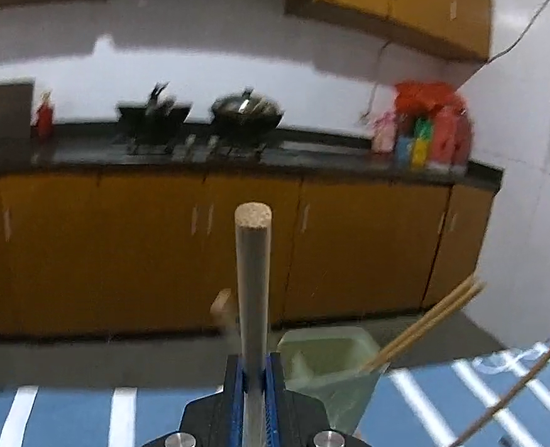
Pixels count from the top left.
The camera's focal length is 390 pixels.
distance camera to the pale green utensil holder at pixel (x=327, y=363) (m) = 0.4
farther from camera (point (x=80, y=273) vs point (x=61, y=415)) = point (x=80, y=273)
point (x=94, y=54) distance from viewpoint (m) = 1.6
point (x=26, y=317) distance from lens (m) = 1.3
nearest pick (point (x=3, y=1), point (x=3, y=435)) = point (x=3, y=435)
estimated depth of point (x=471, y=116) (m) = 2.1
